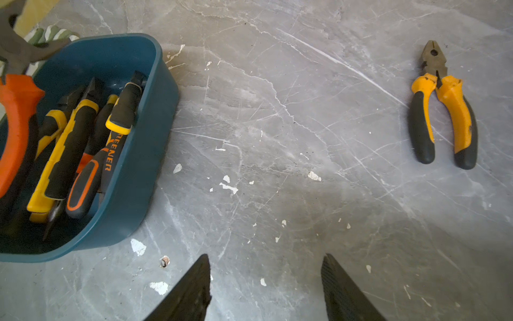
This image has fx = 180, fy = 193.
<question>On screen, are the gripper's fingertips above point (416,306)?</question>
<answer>Yes</answer>
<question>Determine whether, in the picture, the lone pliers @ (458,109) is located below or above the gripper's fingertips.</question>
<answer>Above</answer>
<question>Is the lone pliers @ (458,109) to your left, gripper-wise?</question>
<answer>No</answer>
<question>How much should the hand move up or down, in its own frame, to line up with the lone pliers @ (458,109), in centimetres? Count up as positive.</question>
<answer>4.7</answer>
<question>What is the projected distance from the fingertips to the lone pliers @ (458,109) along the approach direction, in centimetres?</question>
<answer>14.4</answer>
